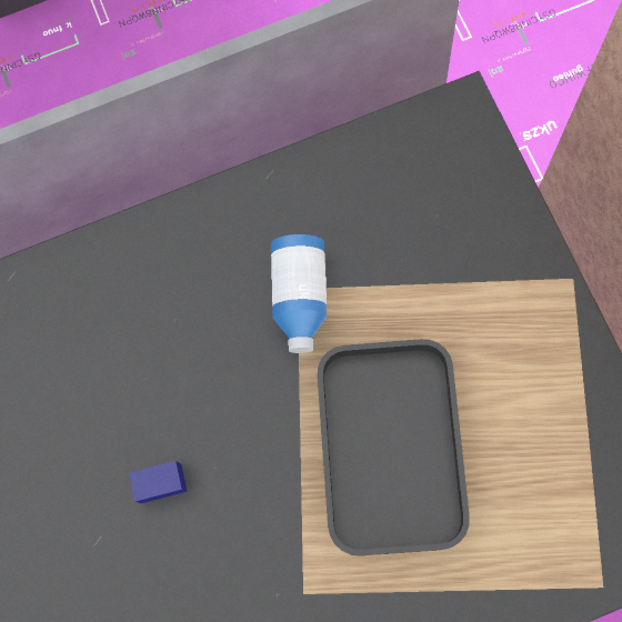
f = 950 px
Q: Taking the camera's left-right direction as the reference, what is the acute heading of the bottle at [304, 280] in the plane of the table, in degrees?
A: 88
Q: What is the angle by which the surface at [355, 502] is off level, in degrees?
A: 0
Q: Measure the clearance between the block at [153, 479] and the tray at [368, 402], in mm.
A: 167
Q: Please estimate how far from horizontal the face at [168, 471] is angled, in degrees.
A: 0
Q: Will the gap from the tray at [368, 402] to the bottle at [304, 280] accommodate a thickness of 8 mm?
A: Yes.
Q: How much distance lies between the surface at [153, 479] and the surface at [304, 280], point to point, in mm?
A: 294
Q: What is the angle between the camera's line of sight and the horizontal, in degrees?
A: 75
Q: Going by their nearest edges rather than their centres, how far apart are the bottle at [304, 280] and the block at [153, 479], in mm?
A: 186
